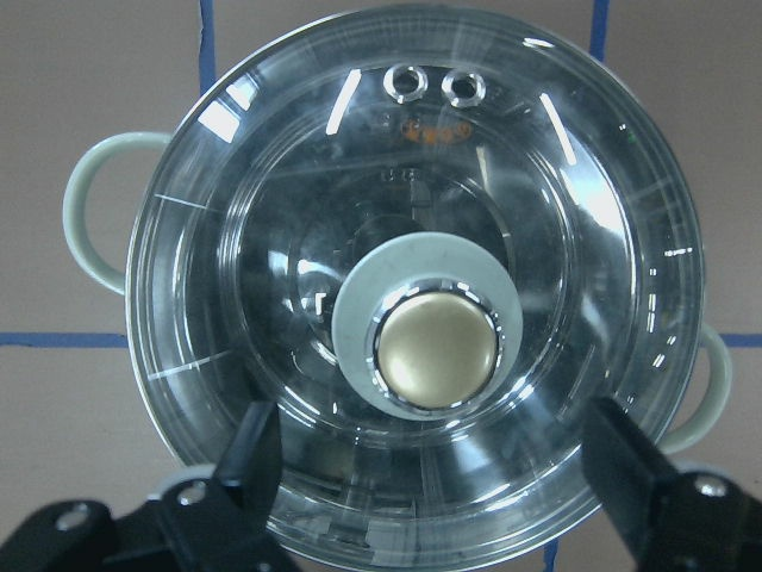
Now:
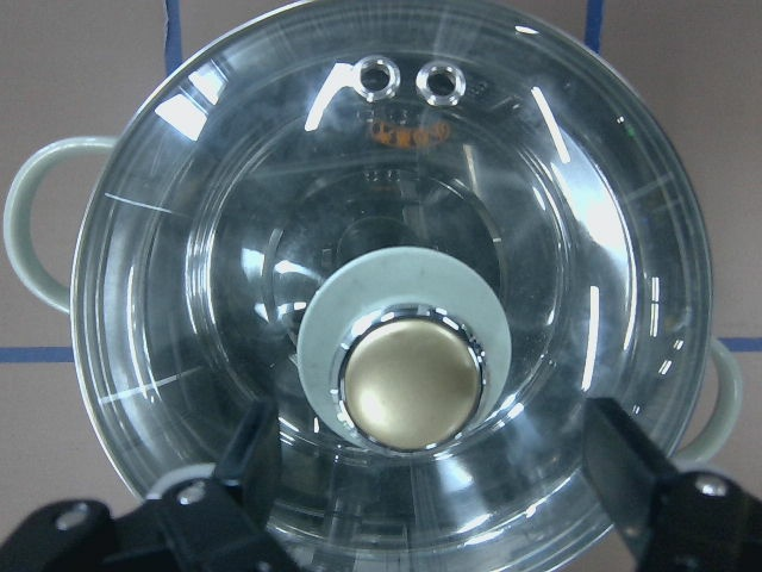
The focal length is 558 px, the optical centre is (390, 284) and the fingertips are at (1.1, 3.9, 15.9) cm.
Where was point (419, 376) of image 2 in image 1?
[443, 343]
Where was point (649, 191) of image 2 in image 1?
[649, 193]
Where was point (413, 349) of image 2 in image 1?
[439, 319]
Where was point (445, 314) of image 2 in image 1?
[467, 288]
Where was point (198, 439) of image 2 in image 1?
[229, 414]
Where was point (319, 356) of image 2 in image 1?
[353, 329]
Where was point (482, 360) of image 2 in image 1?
[499, 329]
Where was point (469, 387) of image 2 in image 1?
[487, 353]
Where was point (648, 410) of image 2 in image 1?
[640, 400]
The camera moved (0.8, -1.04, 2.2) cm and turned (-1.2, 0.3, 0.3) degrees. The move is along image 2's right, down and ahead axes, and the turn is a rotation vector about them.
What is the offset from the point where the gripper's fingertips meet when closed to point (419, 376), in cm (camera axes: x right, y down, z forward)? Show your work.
In image 1: (443, 343)
Lens distortion: small
Corrected for the turn = (443, 343) rotated by (1.2, -0.3, -0.3) degrees = (440, 331)
Disparity in y = 331 - 376 = -45 px
Pixels from centre = 331 - 284 = 47 px
Depth = (focal length · move down - pixels from centre · move ahead) / disparity = (558 · (-1.04) - 47 · 2.2) / (-45) = (-580.32 - 103.4) / (-45) = -683.72 / (-45) = 15.2 cm
Right of the camera = (x - centre x) · depth / focal length = (419 - 390) · 15.2 / 558 = 0.8 cm
Down from the camera = (y - centre y) · depth / focal length = (376 - 284) · 15.2 / 558 = 2.5 cm
From the fingertips = (right, down, depth) - fingertips = (0.8, 2.5, 15.2) - (1.1, 3.9, 15.9) = (-0.3, -1.4, -0.7) cm
Is that point where the fingertips would close? maybe
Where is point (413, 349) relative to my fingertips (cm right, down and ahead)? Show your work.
In image 1: (439, 319)
Lens distortion: small
Corrected for the turn = (439, 319) rotated by (1.2, -0.3, -0.3) degrees = (436, 307)
Disparity in y = 307 - 349 = -42 px
Pixels from centre = 307 - 284 = 23 px
Depth = (focal length · move down - pixels from centre · move ahead) / disparity = (558 · (-1.04) - 23 · 2.2) / (-42) = (-580.32 - 50.6) / (-42) = -630.92 / (-42) = 15.0 cm
Right of the camera = (x - centre x) · depth / focal length = (413 - 390) · 15.0 / 558 = 0.6 cm
Down from the camera = (y - centre y) · depth / focal length = (349 - 284) · 15.0 / 558 = 1.7 cm
From the fingertips = (right, down, depth) - fingertips = (0.6, 1.7, 15.0) - (1.1, 3.9, 15.9) = (-0.5, -2.2, -0.9) cm
Is that point where the fingertips would close? no
